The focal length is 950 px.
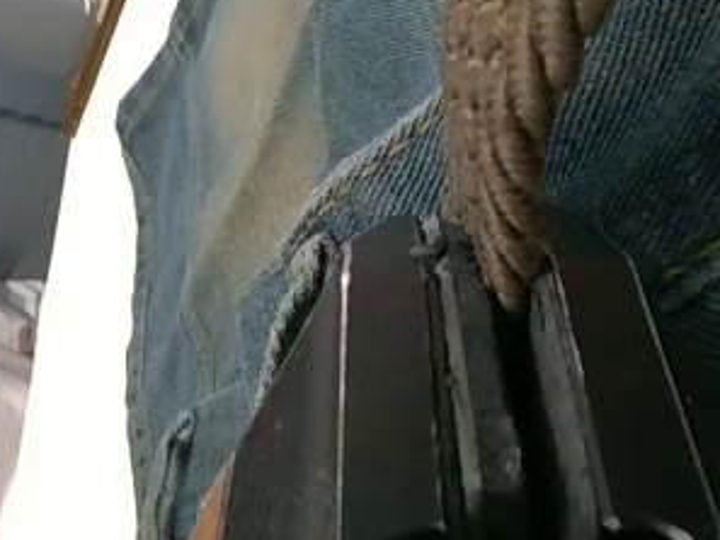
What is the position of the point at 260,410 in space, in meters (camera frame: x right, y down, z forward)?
(-0.007, 0.010, 0.072)

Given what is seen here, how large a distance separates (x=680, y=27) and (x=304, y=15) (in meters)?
0.17

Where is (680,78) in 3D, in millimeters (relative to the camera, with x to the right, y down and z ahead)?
(33, -20, 96)

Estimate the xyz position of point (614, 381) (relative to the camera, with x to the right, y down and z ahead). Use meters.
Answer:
(0.017, 0.007, 0.063)

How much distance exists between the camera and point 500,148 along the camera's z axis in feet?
0.24

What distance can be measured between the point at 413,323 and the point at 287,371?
10 millimetres

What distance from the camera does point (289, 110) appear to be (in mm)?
256

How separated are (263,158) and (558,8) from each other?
21.3 cm

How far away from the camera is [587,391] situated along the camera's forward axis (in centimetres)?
6.2

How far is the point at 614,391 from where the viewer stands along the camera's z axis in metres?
0.06

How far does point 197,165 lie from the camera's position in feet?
1.18

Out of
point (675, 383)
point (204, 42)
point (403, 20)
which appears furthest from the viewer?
point (204, 42)

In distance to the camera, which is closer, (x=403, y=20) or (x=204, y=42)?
(x=403, y=20)

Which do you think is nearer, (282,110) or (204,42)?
(282,110)

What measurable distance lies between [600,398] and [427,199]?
0.06m

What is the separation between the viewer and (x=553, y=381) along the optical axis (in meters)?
0.07

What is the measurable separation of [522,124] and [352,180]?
0.250 ft

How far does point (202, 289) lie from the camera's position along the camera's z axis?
31.7 cm

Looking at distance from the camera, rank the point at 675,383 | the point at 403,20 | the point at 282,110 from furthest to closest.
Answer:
the point at 282,110
the point at 403,20
the point at 675,383

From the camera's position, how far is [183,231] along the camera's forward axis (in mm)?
365

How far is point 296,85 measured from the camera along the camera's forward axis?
25.4 centimetres
